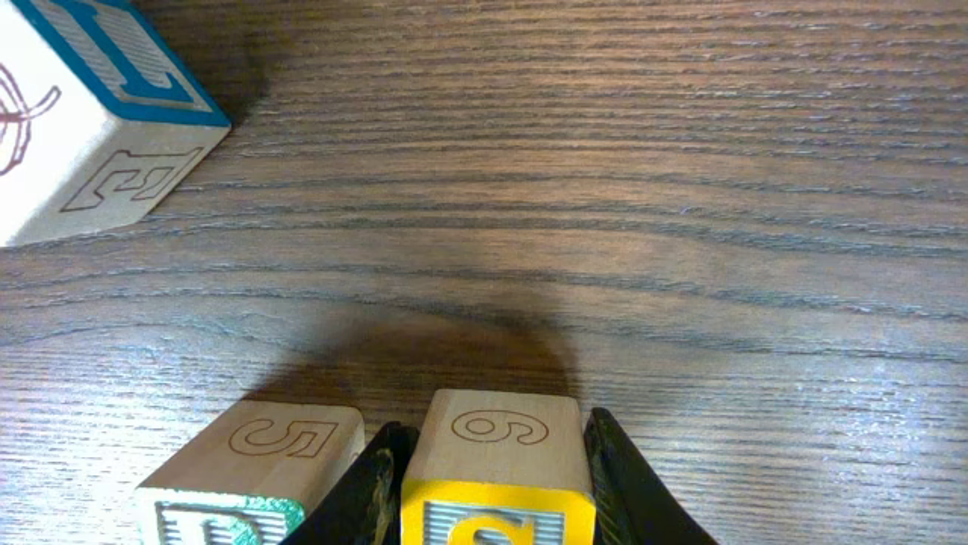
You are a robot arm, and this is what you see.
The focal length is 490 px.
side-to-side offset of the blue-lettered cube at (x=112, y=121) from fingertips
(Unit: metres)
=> 0.051 m left
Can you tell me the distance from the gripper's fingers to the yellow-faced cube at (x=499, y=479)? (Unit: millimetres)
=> 23 mm
